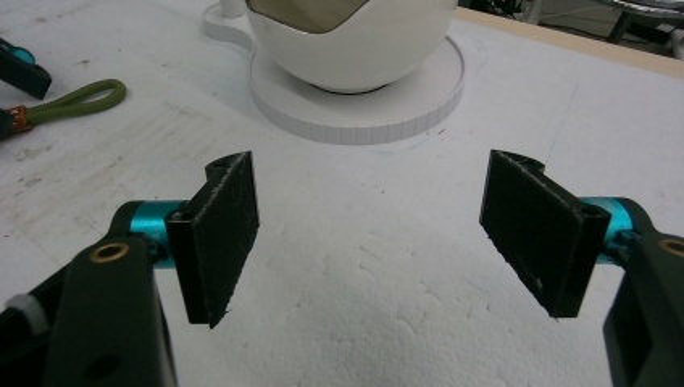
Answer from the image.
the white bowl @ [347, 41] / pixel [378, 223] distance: 0.100 meters
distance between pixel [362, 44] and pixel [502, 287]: 0.144 meters
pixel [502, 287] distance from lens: 0.166 meters
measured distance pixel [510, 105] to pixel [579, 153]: 0.058 meters
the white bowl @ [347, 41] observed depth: 0.188 meters
